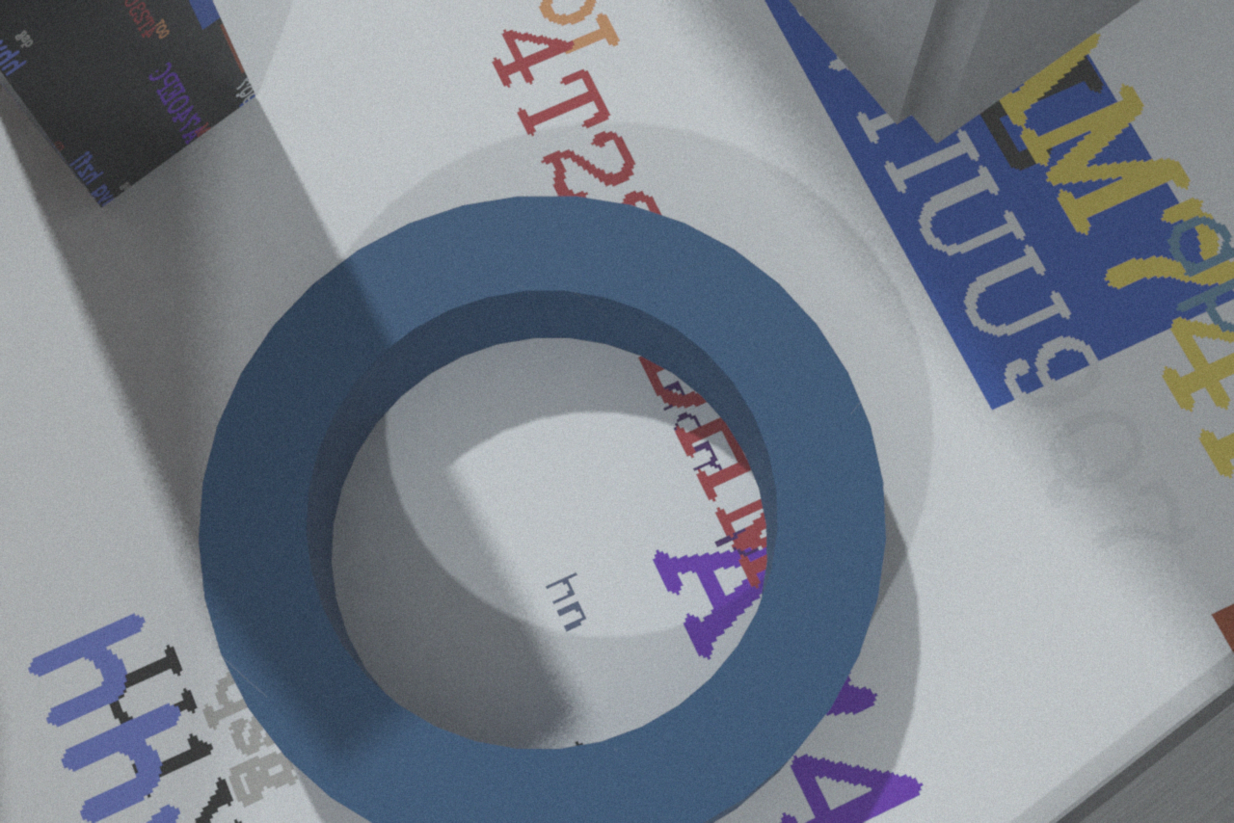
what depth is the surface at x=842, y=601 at 0.27 meters.
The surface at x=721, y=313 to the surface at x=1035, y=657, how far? 0.08 meters.
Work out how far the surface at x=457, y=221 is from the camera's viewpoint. 0.29 meters.
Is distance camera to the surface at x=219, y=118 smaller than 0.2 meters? No.
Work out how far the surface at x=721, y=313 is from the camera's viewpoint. 0.29 meters.
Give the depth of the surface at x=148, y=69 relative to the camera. 0.29 meters.
